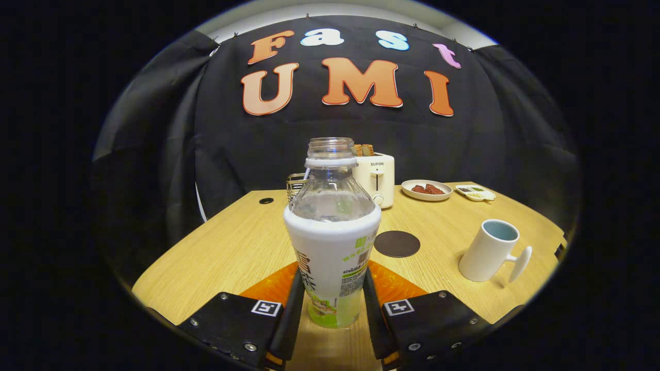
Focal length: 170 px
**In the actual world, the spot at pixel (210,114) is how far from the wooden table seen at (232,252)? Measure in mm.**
Best guess: 727mm.

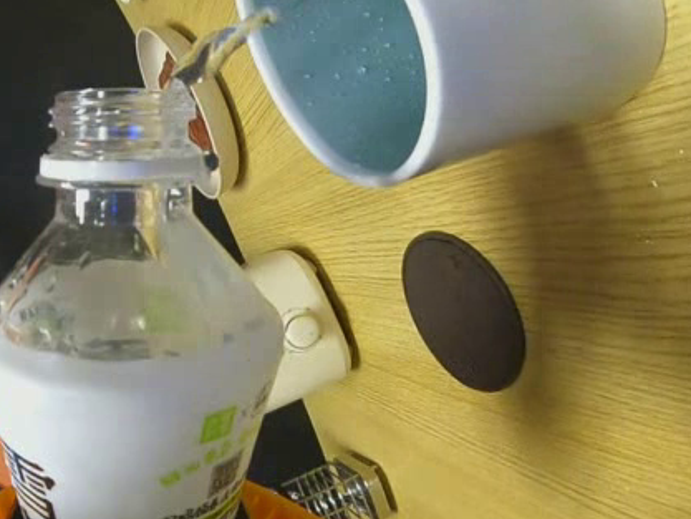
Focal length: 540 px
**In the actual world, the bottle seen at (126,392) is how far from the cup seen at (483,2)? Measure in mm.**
Best guess: 101mm.

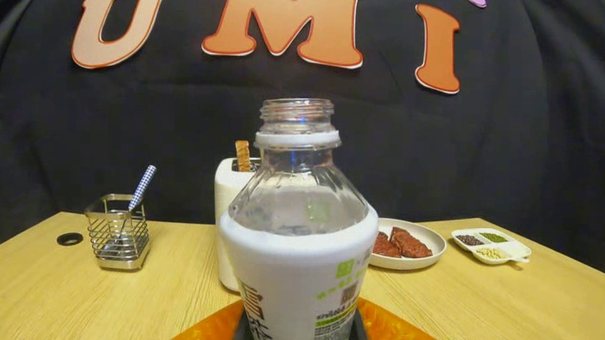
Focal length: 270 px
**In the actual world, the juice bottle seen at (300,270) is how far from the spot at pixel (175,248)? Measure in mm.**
Best guess: 321mm.

